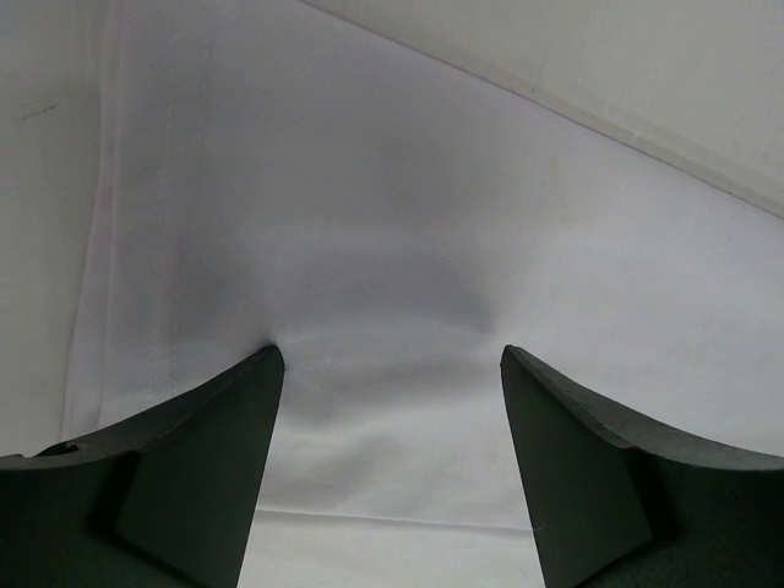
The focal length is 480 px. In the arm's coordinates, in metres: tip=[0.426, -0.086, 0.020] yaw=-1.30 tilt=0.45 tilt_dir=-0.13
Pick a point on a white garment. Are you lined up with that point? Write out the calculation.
White garment: pixel (316, 190)
Where the gripper would land: (385, 346)
Gap right in the picture ≈ -0.018 m
Gap up in the picture ≈ 0.052 m
Picture right, in the arm's axes = (cos(yaw), sin(yaw)) = (cos(-1.30), sin(-1.30)) = (0.267, -0.964)
Picture up, in the arm's axes = (-sin(yaw), cos(yaw)) = (0.964, 0.267)
Move = gap right * picture right + gap up * picture up = -0.018 * (0.267, -0.964) + 0.052 * (0.964, 0.267) = (0.045, 0.031) m
Goal = tip + move = (0.426, -0.086) + (0.045, 0.031) = (0.471, -0.055) m
Distance to move = sqrt(0.045^2 + 0.031^2) = 0.055 m
Lined up (within 0.02 m)? 0.055 >= 0.02, so no
